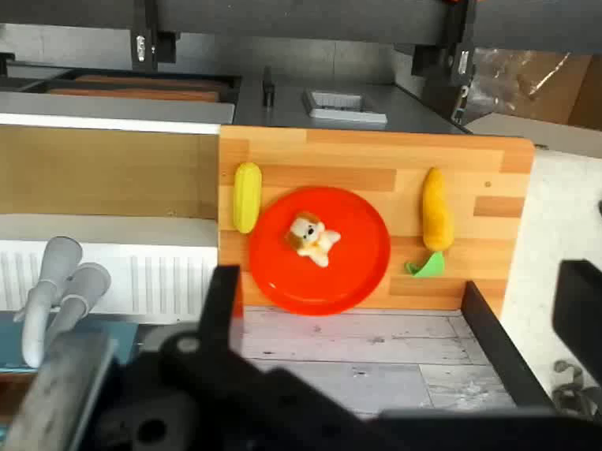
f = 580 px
Which is further off, the small toy dog located at 312,238 or the spot at 6,1?
=> small toy dog located at 312,238
How far is the red plate located at 350,278 from me, looking through this camera, in centimetres?
=> 73.5
Of the spot at 258,414 and the spot at 592,124, which one is farther from the camera?
=> spot at 592,124
